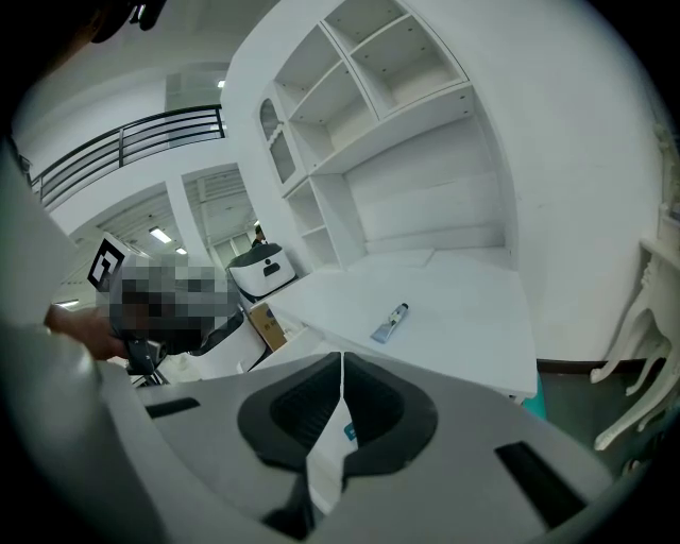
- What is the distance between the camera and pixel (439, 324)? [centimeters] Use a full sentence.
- The estimated depth of pixel (439, 324) from the camera is 29.2 cm.
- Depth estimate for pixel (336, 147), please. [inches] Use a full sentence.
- The z-distance from the camera to pixel (336, 147) is 30.0 in.
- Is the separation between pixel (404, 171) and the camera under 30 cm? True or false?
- False
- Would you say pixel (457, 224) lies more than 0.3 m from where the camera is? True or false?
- True
